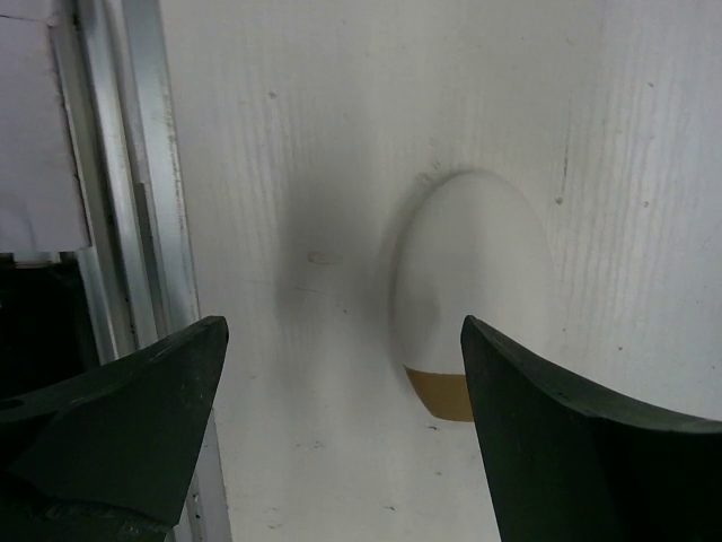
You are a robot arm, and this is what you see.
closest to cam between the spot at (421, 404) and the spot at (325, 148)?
The spot at (325, 148)
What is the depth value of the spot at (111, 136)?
Roughly 7.0 inches
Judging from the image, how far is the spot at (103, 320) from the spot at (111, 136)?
Roughly 3.2 inches
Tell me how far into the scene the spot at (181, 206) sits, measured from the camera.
Roughly 7.3 inches
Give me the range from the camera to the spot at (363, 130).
Roughly 6.8 inches
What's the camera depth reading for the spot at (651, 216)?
Roughly 7.0 inches
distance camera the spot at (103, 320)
Roughly 7.9 inches
